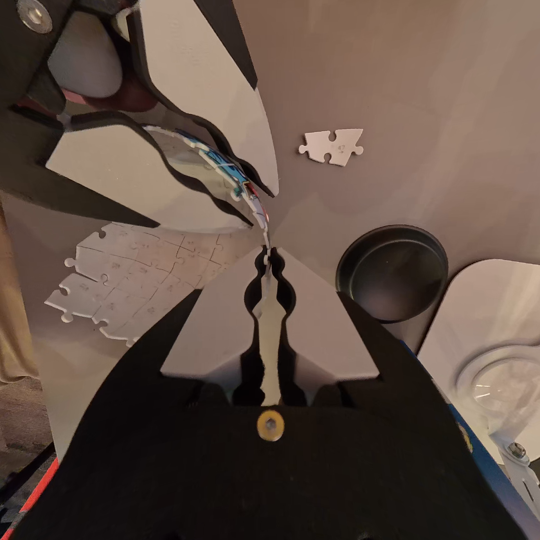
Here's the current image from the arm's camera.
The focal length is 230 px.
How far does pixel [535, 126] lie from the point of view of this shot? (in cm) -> 15.3 centimetres
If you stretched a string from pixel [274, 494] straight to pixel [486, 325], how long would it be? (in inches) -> 9.8 inches
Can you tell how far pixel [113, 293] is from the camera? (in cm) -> 15.7 centimetres
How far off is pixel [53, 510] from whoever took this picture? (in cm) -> 4.1 centimetres
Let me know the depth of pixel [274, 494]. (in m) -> 0.041 metres
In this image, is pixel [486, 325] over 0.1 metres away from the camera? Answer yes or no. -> yes
